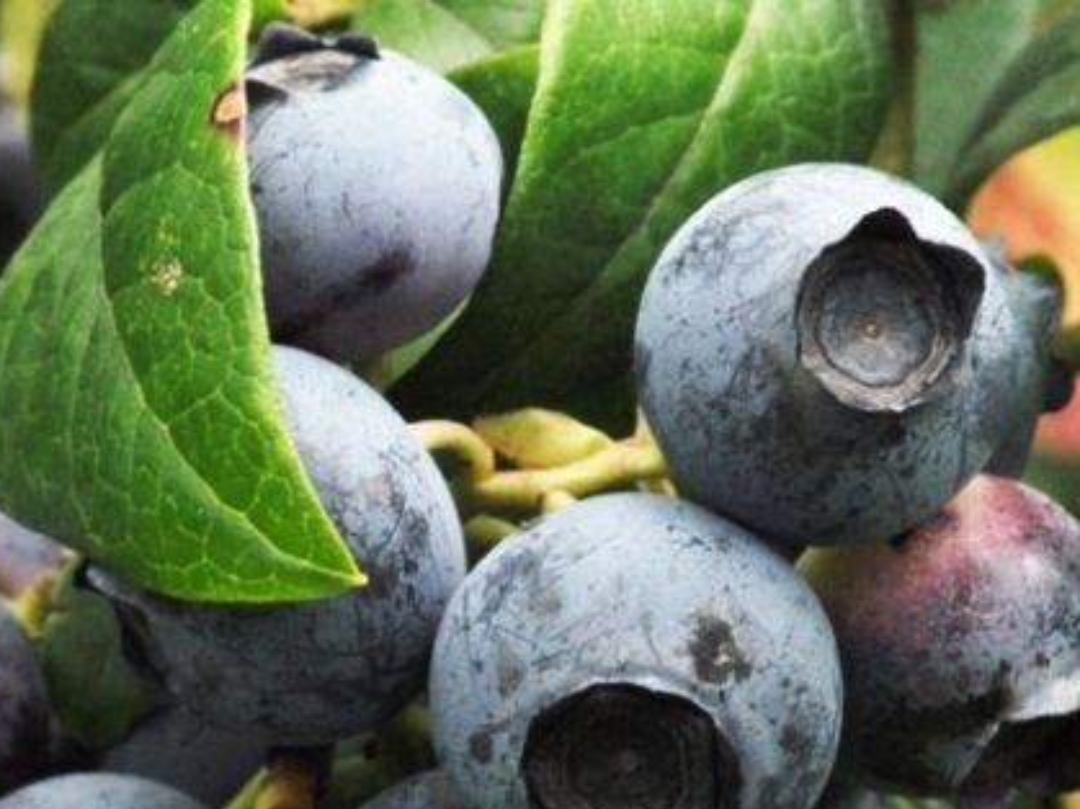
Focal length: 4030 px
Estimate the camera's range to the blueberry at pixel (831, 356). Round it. around 16 cm
